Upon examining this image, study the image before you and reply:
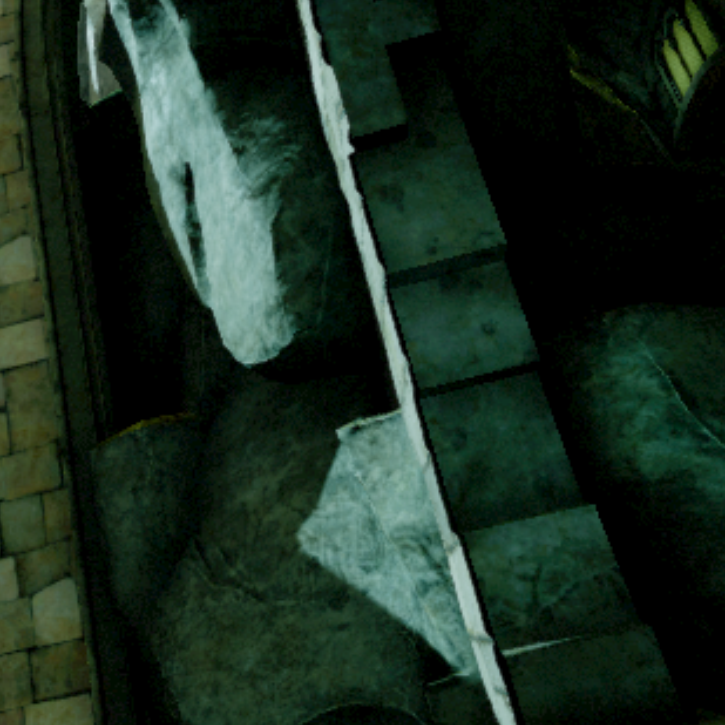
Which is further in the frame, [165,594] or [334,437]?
[165,594]

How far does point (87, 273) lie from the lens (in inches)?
268

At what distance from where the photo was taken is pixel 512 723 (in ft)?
10.0

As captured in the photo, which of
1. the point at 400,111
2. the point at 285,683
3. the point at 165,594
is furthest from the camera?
the point at 165,594

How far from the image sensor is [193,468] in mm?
5897

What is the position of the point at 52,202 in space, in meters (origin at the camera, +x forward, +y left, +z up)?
(6.94, 3.03, 1.55)

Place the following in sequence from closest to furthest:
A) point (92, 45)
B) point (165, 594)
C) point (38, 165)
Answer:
point (165, 594) < point (38, 165) < point (92, 45)

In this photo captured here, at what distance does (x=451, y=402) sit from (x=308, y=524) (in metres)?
1.83

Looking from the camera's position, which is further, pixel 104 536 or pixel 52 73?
pixel 52 73

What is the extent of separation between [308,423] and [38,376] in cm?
277

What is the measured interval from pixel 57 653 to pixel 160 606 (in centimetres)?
106

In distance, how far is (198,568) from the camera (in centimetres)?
546

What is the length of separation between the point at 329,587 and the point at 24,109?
18.7 ft

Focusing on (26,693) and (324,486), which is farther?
(26,693)

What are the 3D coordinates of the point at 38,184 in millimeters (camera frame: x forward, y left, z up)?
(7013, 3210, 1759)

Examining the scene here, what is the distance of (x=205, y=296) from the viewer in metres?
5.65

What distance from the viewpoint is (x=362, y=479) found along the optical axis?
4.48 metres

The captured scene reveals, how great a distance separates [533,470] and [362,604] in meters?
1.56

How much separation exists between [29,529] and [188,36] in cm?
413

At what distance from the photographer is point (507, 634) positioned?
3.18 m

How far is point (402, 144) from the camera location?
3811mm

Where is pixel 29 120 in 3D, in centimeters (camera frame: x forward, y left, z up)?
(722, 340, 246)

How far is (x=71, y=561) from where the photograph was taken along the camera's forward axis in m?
5.94
